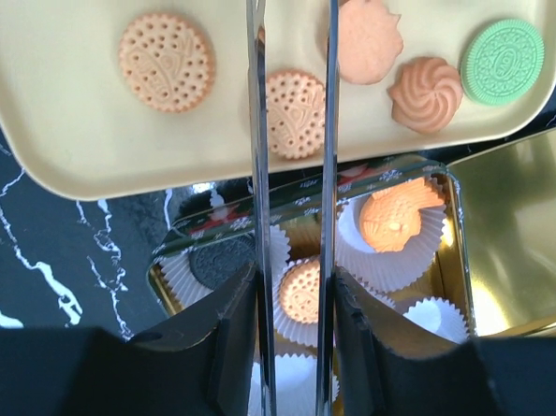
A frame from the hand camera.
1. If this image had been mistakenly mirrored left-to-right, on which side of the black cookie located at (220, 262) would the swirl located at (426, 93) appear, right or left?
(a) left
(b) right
a
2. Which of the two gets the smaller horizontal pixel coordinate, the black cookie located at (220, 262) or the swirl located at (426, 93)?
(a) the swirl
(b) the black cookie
b
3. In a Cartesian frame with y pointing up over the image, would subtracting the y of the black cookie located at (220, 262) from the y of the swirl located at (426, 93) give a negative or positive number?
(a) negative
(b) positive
b
